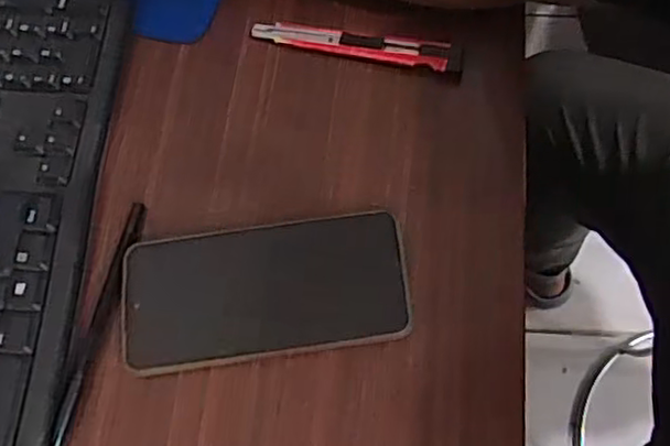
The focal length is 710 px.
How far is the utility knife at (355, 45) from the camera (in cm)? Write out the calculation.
Edge pixels: (249, 35), (461, 61)
Actual size across the view ≈ 14.5 cm
Size in the image = √((461 − 249)² + (61 − 35)²) = 214 px
Distance = focal length × actual size / size in the image = 710 × 14.5 / 214 = 48.1 cm
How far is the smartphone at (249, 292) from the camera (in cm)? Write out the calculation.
Edge pixels: (121, 311), (405, 274)
Actual size across the view ≈ 16.8 cm
Size in the image = √((405 − 121)² + (311 − 274)²) = 286 px
Distance = focal length × actual size / size in the image = 710 × 16.8 / 286 = 41.7 cm
